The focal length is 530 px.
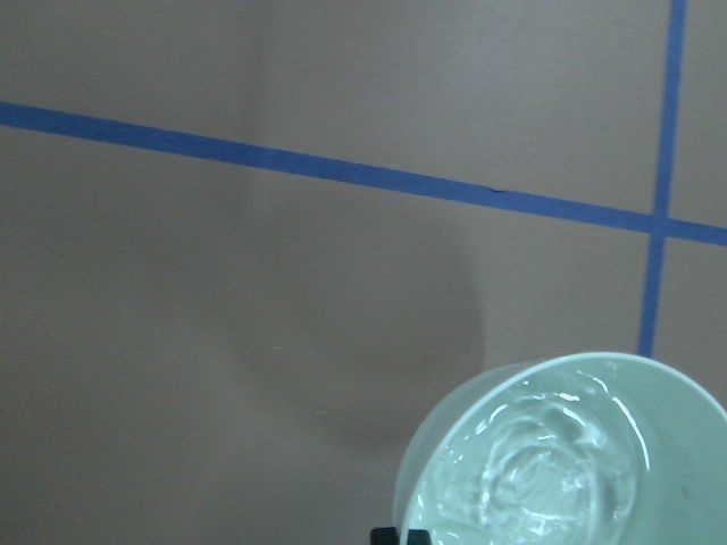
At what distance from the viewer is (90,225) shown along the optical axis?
228 millimetres

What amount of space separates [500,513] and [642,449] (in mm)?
63

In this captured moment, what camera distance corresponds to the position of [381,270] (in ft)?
0.824

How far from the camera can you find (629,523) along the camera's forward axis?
0.712ft

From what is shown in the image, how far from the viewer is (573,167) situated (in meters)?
0.265

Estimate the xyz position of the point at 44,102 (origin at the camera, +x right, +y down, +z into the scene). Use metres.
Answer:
(-0.135, -0.073, 0.222)

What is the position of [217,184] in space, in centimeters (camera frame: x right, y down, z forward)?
(-6.5, -4.0, 23.6)

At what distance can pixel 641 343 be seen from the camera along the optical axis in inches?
10.91

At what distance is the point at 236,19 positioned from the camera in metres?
0.233

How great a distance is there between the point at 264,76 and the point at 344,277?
98mm

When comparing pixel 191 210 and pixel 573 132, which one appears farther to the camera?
pixel 573 132

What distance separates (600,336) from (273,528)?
0.189m

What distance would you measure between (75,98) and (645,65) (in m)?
0.272

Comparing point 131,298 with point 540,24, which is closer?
point 131,298

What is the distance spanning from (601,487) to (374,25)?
0.225 m

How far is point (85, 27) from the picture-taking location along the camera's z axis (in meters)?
0.223

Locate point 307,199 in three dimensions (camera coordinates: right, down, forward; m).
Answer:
(-0.026, -0.035, 0.243)

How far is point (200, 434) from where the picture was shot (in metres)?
0.241

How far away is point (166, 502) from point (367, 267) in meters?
0.142

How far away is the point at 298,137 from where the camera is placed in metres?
0.241

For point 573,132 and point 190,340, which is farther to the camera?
point 573,132
